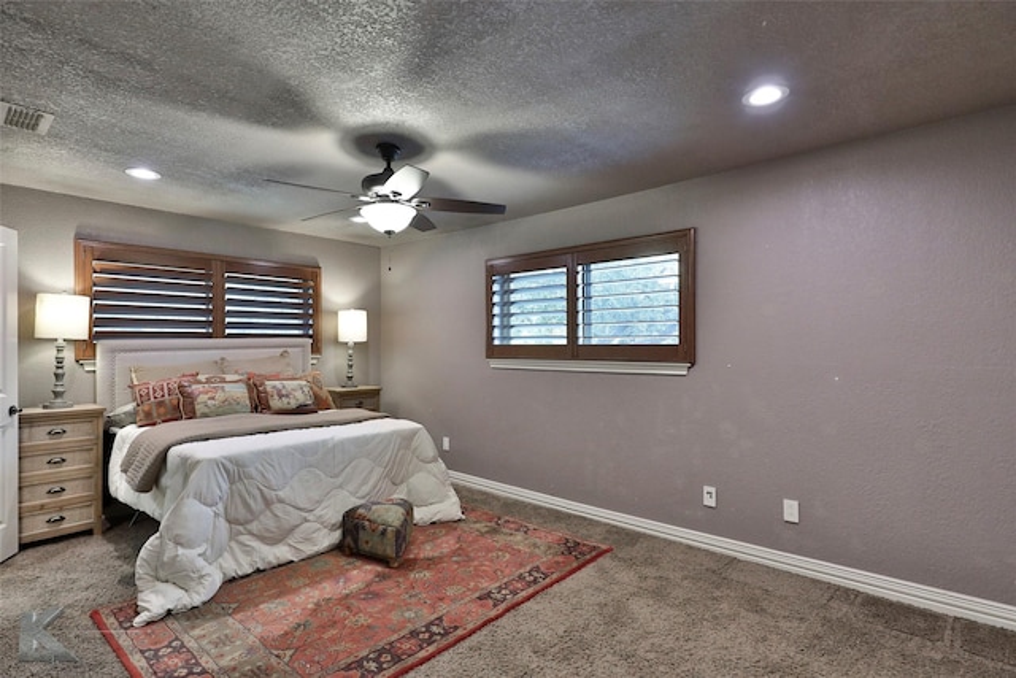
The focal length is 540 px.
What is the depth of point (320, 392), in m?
4.49
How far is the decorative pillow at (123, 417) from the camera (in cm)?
393.2
